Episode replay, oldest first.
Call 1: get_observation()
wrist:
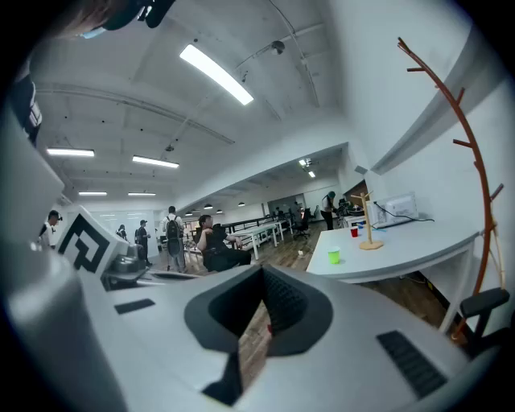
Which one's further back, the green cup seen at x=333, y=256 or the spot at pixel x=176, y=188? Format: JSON {"estimate": "spot at pixel x=176, y=188"}
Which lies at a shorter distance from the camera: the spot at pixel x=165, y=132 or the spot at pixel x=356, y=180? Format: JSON {"estimate": "spot at pixel x=165, y=132"}
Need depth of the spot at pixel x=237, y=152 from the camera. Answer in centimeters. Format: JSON {"estimate_cm": 325}
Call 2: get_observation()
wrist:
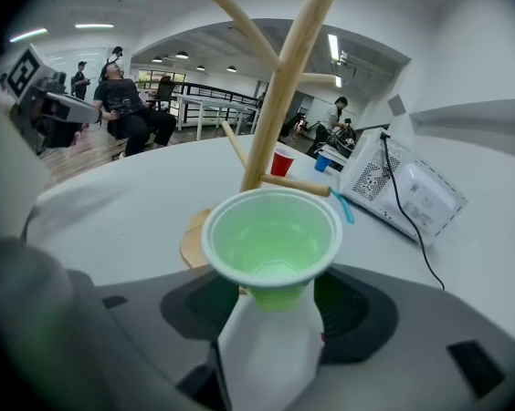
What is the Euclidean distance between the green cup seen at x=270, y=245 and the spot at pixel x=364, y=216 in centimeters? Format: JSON {"estimate_cm": 43}
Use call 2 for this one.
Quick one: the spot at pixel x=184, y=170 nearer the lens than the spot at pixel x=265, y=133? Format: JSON {"estimate": false}
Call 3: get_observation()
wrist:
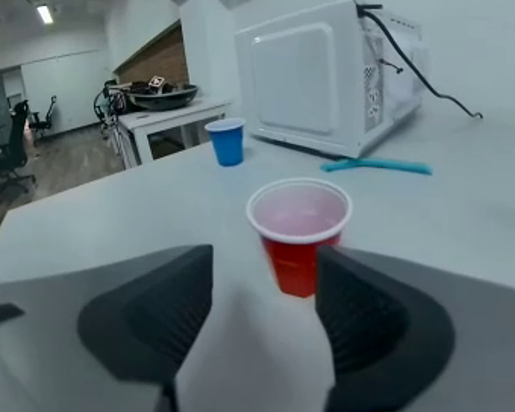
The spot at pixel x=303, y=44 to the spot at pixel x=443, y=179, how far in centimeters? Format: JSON {"estimate_cm": 30}
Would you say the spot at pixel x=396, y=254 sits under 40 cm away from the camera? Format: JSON {"estimate": true}
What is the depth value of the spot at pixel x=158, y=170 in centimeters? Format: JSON {"estimate_cm": 44}
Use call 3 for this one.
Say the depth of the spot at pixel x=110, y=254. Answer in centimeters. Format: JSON {"estimate_cm": 25}
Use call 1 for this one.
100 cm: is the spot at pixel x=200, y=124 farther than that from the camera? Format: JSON {"estimate": true}
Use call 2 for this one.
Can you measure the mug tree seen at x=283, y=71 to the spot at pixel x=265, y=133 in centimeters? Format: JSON {"estimate_cm": 5}
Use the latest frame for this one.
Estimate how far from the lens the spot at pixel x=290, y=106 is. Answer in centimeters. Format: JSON {"estimate_cm": 38}
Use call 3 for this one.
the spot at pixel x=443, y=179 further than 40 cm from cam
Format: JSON {"estimate": false}
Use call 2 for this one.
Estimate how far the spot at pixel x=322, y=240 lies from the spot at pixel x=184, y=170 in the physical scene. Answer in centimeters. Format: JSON {"estimate_cm": 34}
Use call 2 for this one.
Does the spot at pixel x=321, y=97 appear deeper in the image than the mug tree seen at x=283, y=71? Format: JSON {"estimate": true}
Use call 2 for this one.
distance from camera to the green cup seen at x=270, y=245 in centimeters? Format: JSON {"estimate_cm": 11}
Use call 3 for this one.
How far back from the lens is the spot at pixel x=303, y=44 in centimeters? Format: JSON {"estimate_cm": 29}
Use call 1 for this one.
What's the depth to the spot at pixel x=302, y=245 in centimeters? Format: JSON {"estimate_cm": 339}
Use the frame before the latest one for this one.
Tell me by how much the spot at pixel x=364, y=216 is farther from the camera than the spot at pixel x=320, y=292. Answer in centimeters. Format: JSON {"estimate_cm": 30}
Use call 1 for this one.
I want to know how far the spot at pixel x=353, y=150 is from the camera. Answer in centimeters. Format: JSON {"estimate_cm": 181}
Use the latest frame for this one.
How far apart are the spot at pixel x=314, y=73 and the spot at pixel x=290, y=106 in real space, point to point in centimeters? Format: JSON {"estimate_cm": 8}
